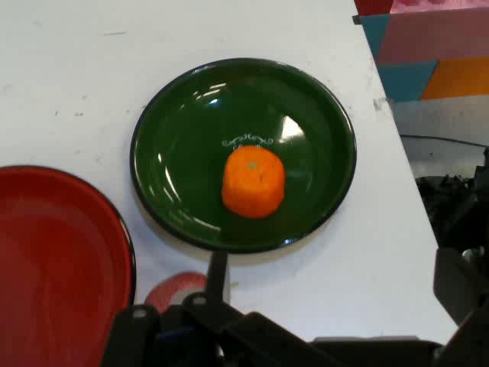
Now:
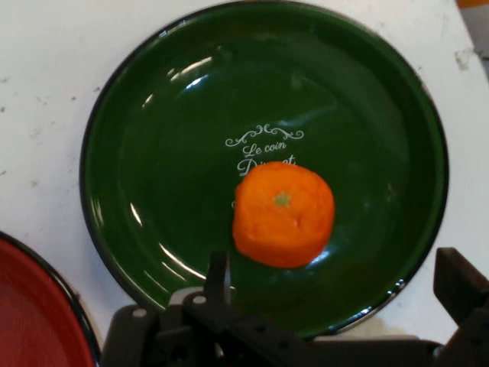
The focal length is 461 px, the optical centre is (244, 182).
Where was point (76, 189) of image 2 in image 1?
[124, 164]
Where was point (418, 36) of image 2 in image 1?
[351, 88]
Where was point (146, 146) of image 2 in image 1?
[171, 140]
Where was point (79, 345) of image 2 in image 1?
[120, 244]
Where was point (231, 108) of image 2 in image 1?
[228, 122]
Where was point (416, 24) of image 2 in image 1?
[350, 82]
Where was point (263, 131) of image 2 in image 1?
[247, 138]
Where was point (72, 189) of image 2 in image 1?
[121, 164]
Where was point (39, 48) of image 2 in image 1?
[108, 80]
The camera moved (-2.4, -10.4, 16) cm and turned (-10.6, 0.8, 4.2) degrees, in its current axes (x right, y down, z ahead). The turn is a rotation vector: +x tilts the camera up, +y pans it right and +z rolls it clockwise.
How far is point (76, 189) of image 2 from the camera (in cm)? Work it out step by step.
Same point in image 1: (124, 164)
Lens distortion: small
With the camera's turn undone = (124, 164) rotated by (10.6, -0.8, -4.2) degrees = (110, 86)
Parallax in y = 86 - 189 = -103 px
Pixels from centre = 86 - 182 = -96 px
Depth = (focal length × move down - pixels from centre × move ahead) / parallax = (461 × (-10.4) - (-96) × 16) / (-103) = (-4794.4 - (-1536)) / (-103) = -3258.4 / (-103) = 31.6 cm
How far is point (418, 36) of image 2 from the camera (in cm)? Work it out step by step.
Same point in image 1: (351, 88)
Lens distortion: small
With the camera's turn undone = (351, 88) rotated by (10.6, -0.8, -4.2) degrees = (340, -13)
Parallax in x = 340 - 418 = -78 px
Pixels from centre = 340 - 244 = 96 px
Depth = (focal length × move right - pixels from centre × move ahead) / parallax = (461 × (-2.4) - 96 × 16) / (-78) = (-1106.4 - 1536) / (-78) = -2642.4 / (-78) = 33.9 cm
